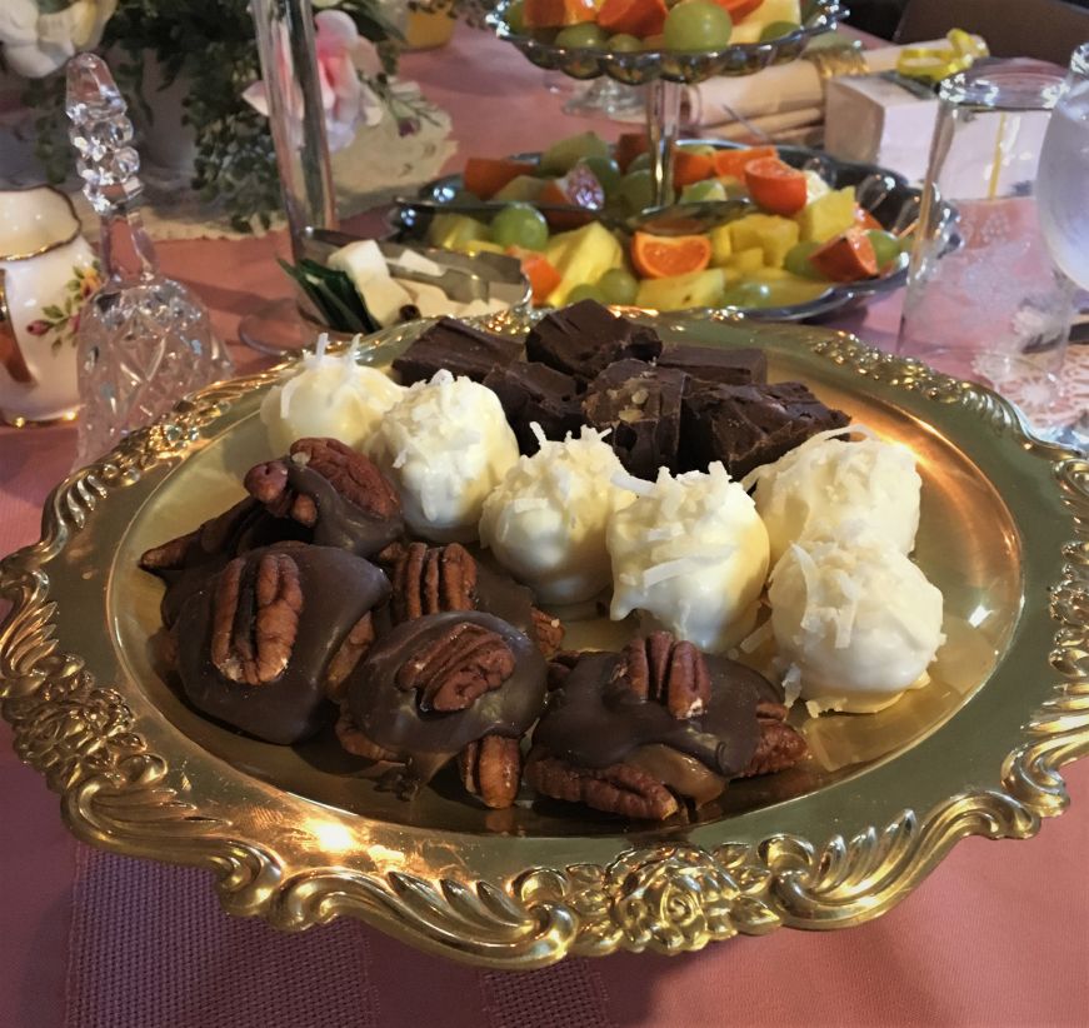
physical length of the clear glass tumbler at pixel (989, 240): 12.1 centimetres
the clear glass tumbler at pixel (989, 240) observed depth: 63.8 centimetres
